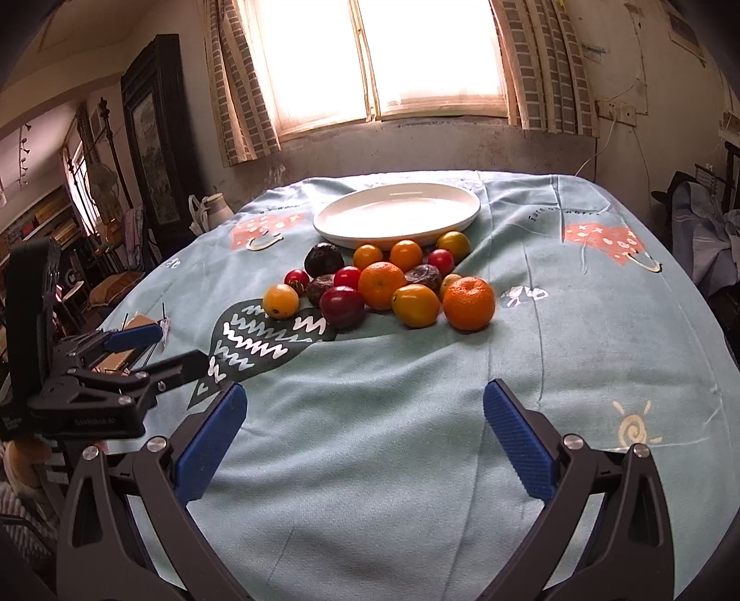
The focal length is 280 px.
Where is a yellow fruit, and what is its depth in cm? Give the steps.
Location: (415, 303)
Endpoints: (391, 306), (440, 306)
Size in the image = 440 − 391 = 49 px
Actual size ≈ 4.2 cm
Distance from the camera = focal length × actual size ÷ size in the image = 280 × 4.2 ÷ 49 = 24.0 cm
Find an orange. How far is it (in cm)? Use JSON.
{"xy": [468, 303], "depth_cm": 22.2}
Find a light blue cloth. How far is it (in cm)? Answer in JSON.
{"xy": [366, 476], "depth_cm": 14.5}
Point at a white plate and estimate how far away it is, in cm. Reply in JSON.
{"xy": [381, 216], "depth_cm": 46.4}
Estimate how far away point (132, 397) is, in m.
0.10
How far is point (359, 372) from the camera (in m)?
0.22
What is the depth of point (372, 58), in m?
0.85
